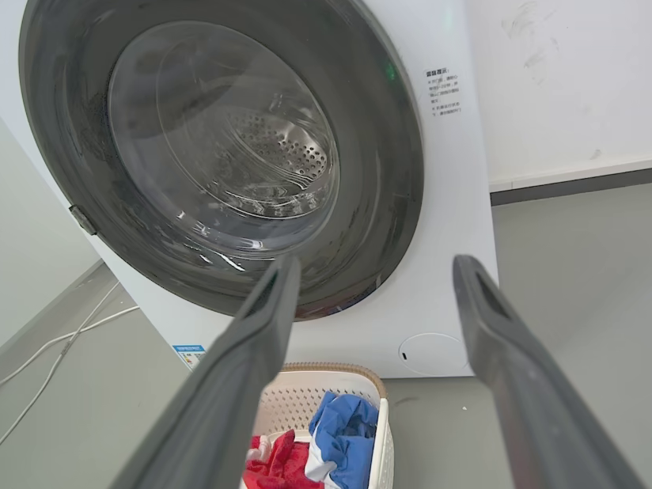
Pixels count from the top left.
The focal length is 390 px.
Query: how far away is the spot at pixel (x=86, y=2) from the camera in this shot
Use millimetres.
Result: 399 mm
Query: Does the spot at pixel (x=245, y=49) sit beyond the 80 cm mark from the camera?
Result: no
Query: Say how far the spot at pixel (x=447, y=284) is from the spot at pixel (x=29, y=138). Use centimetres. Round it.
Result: 60 cm
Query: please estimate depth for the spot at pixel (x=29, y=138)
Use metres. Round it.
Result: 0.56 m
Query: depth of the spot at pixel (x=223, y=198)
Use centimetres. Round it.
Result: 59 cm
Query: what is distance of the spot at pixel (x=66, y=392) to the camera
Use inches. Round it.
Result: 40 in
